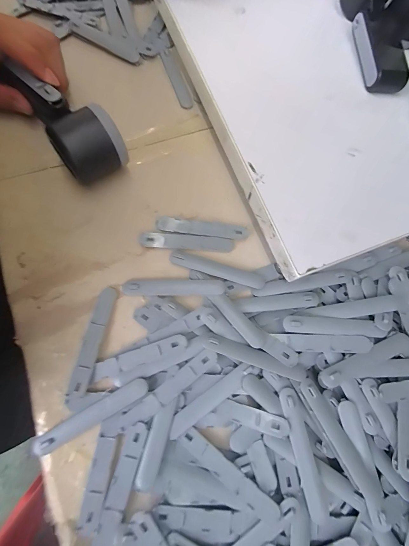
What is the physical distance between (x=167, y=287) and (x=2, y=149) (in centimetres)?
23.3

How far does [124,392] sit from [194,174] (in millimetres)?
228

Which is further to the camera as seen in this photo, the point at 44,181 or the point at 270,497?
the point at 44,181

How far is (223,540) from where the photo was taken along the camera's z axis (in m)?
0.184

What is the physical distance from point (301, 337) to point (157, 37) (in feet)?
1.321

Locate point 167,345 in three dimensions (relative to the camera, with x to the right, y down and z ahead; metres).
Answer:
(-0.032, 0.064, 0.216)

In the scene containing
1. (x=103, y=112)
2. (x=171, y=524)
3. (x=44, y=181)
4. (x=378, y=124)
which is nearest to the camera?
(x=171, y=524)

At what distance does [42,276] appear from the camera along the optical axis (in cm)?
23.1

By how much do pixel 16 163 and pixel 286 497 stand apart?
39.4 cm

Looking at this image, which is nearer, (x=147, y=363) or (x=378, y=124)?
(x=147, y=363)

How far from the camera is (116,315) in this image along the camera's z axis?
8.88 inches

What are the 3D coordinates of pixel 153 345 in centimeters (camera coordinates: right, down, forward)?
(-4.5, 6.3, 21.5)

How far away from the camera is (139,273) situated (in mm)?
242

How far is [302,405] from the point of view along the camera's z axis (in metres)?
0.208

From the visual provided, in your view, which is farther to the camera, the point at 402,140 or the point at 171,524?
the point at 402,140

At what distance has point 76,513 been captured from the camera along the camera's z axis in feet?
0.606

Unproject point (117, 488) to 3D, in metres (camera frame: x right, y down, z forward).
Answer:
(-0.066, 0.163, 0.188)

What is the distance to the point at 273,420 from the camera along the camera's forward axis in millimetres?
204

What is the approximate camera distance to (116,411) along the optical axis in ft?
0.665

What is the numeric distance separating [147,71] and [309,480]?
0.459 meters

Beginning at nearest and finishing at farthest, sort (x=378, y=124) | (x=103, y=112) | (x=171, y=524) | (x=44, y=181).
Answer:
(x=171, y=524)
(x=103, y=112)
(x=44, y=181)
(x=378, y=124)

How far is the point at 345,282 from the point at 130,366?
21.3 centimetres

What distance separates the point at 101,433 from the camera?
7.87 inches
